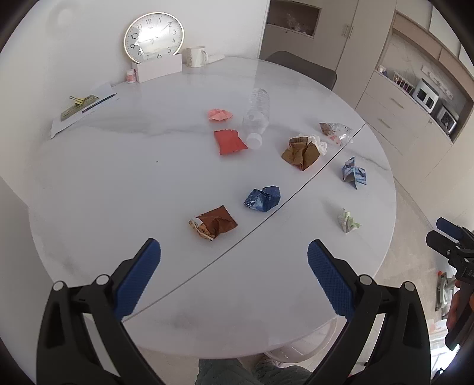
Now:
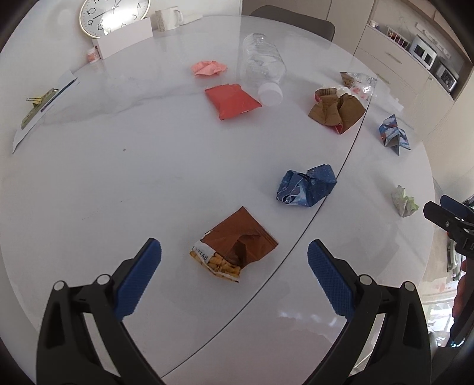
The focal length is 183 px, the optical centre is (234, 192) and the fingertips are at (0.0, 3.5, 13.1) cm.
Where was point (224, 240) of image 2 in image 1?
[208, 218]
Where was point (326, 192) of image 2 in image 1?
[276, 204]
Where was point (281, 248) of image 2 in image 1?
[241, 231]
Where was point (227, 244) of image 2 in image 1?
[210, 219]
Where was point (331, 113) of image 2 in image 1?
[297, 155]
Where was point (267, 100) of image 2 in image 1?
[250, 145]
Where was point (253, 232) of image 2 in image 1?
[225, 218]
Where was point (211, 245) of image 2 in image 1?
[201, 219]
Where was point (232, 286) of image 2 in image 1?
[208, 243]
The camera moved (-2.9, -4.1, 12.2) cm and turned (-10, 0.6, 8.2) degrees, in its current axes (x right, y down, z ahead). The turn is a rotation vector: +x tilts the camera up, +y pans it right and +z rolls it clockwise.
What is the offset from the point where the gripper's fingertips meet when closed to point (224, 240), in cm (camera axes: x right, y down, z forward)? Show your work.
In image 1: (208, 218)
Lens distortion: small
Without the rotation = (208, 218) rotated by (10, -0.6, -8.2) degrees = (208, 190)
Parallax in y = 190 - 240 = -50 px
Pixels from centre = 190 - 192 = -2 px
Depth = (focal length · move down - pixels from centre · move ahead) / parallax = (183 · (-4.1) - (-2) · 12.2) / (-50) = (-750.3 - (-24.4)) / (-50) = -725.9 / (-50) = 14.5 cm
Right of the camera = (x - centre x) · depth / focal length = (224 - 234) · 14.5 / 183 = -0.8 cm
Down from the camera = (y - centre y) · depth / focal length = (240 - 192) · 14.5 / 183 = 3.8 cm
Offset = (right, down, depth) - fingertips = (-0.8, 3.8, 14.5) - (0.0, 3.5, 13.1) = (-0.8, 0.3, 1.4) cm
If I closed now, would that point be between the fingertips? maybe
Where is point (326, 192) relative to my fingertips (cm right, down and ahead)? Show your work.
In image 1: (276, 204)
Lens distortion: too large to triangulate
Depth by eye ≈ 16.2 cm
Right of the camera ≈ 9.1 cm
Down from the camera ≈ 0.0 cm
Offset = (right, down, depth) - fingertips = (9.1, 0.0, 16.2) - (0.0, 3.5, 13.1) = (9.1, -3.5, 3.1) cm
If I closed now, would that point be between the fingertips? no
